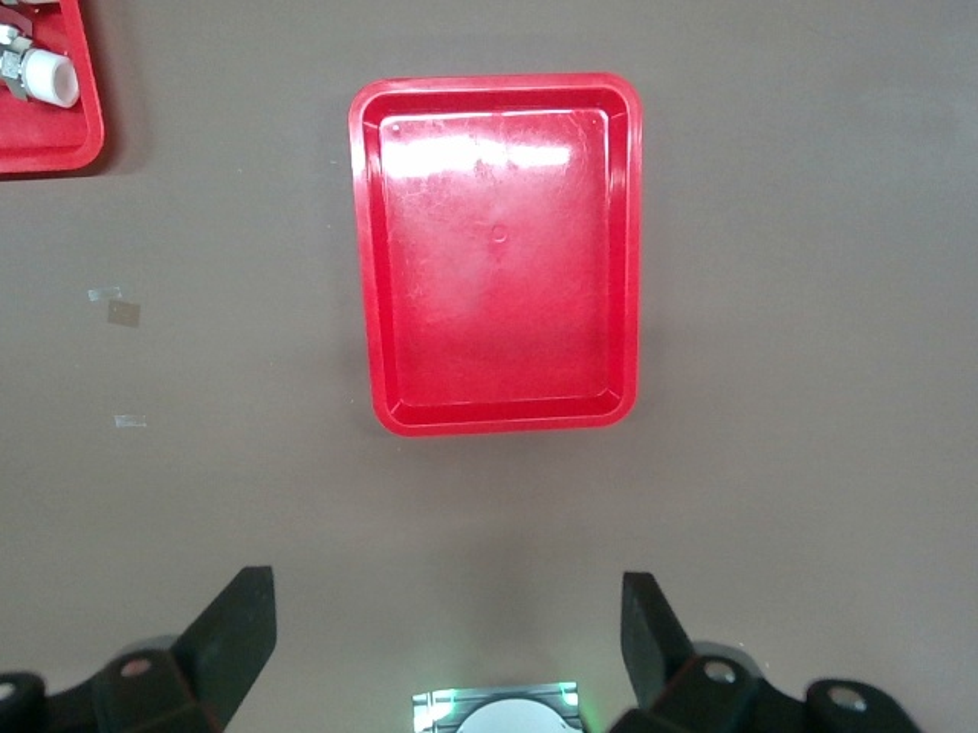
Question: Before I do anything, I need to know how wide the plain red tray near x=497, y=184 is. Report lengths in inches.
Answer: 10.3

